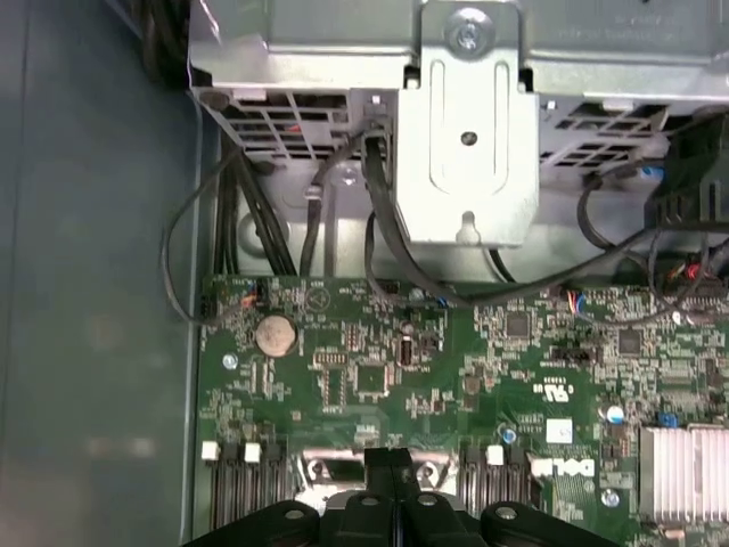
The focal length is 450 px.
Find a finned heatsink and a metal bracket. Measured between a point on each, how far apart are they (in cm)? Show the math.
Finned heatsink: pixel (684, 474), depth ≈ 22.1 cm
Metal bracket: pixel (467, 125), depth ≈ 15.2 cm
Gap in the image plane ≈ 19.3 cm
Depth gap = 22.1 − 15.2 = 6.9 cm
Distance = √(gap in the image plane² + depth gap²) = √(19.3² + 6.9²) = 20.5 cm
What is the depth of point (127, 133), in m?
0.16
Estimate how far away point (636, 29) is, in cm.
15.3
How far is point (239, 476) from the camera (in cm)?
22.5
